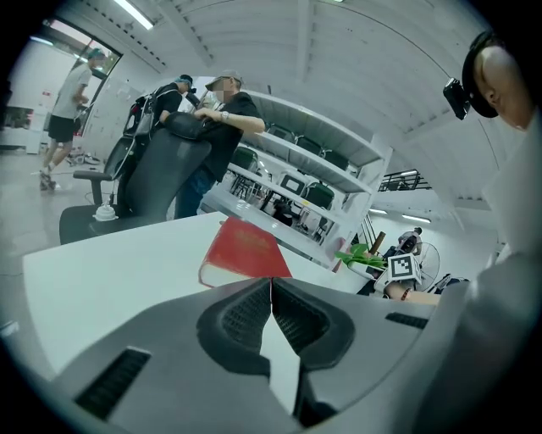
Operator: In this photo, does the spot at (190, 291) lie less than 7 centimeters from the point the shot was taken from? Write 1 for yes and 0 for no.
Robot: 0
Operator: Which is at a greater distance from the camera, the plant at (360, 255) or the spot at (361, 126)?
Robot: spot at (361, 126)
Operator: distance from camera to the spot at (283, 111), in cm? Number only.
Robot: 129.8
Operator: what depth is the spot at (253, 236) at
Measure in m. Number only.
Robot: 0.377
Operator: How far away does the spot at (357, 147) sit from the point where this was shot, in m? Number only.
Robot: 1.257
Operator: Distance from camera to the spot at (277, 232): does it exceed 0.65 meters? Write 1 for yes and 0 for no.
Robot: 1
